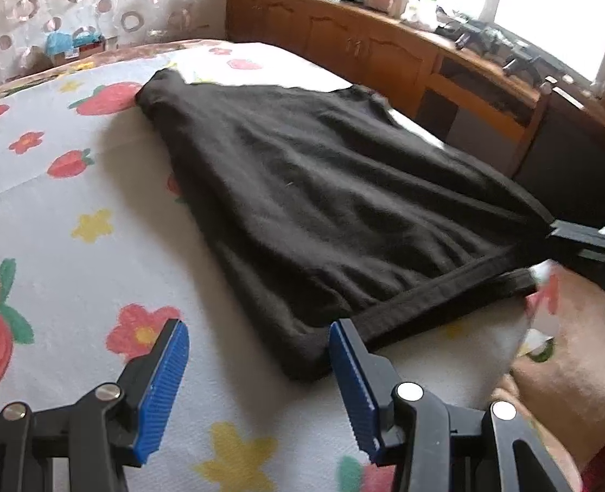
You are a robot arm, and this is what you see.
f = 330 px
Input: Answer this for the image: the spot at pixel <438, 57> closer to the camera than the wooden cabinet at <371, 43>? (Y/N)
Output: Y
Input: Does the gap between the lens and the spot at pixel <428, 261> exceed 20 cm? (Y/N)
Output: N
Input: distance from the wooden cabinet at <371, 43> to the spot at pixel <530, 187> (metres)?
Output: Approx. 0.876 m
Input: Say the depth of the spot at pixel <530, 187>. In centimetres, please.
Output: Approx. 78.4 cm
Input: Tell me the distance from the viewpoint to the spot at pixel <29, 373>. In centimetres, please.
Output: Approx. 9.8 cm
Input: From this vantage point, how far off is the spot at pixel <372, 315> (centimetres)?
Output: Approx. 14.0 cm
